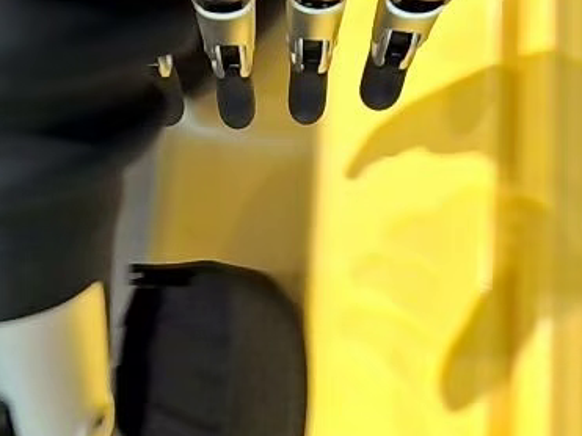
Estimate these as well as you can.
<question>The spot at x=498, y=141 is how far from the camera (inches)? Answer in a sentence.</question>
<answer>The spot at x=498, y=141 has a depth from the camera of 7.1 inches.</answer>
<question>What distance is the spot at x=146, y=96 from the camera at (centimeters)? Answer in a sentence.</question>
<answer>The range from the camera to the spot at x=146, y=96 is 6.0 centimeters.</answer>
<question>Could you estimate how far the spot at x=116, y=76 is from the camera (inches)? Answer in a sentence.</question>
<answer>The z-distance from the camera to the spot at x=116, y=76 is 2.1 inches.</answer>
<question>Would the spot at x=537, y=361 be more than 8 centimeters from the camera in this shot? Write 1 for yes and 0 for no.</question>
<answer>1</answer>
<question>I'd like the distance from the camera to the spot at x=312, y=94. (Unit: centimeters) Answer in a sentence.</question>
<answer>The depth of the spot at x=312, y=94 is 16.0 centimeters.</answer>
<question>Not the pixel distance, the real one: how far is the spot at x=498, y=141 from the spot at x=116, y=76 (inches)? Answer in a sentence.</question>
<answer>The spot at x=498, y=141 and the spot at x=116, y=76 are 6.2 inches apart.</answer>
